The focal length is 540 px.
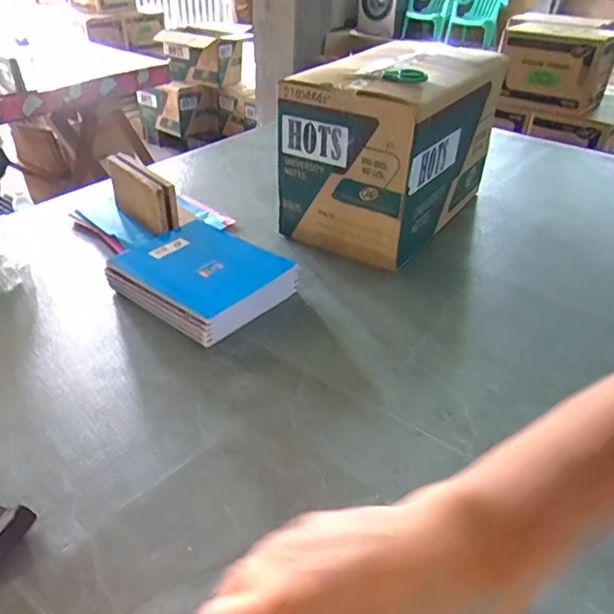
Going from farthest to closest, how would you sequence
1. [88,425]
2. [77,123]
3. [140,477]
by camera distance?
[77,123]
[88,425]
[140,477]

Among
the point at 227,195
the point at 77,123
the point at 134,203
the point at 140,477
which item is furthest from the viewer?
the point at 77,123

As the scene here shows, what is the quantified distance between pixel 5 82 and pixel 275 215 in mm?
1632

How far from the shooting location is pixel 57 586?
0.525 m

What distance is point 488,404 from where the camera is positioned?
0.724m

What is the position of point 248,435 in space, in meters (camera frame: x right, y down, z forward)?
(-0.073, 0.161, 0.681)

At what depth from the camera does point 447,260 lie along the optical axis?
1.034 meters

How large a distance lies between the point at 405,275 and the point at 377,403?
326mm

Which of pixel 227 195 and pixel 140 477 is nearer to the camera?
pixel 140 477

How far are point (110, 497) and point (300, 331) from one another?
0.369m

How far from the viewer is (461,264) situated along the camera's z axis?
1045 millimetres

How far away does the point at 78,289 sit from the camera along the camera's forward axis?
1002 mm

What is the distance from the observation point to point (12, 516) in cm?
54.1

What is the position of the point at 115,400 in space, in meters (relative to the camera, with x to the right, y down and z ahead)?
(-0.258, 0.126, 0.731)

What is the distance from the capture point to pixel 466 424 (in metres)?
0.702

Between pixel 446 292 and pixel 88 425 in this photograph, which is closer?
pixel 88 425

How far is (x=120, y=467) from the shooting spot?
0.640m

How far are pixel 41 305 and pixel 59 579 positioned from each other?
50.8cm

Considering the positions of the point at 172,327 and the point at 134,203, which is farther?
the point at 134,203

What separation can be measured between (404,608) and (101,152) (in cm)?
276.2

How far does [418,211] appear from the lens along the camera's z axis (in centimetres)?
99.0

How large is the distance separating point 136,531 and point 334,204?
647 millimetres

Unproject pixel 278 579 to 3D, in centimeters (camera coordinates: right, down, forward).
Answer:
(-1.0, 10.0, 20.0)
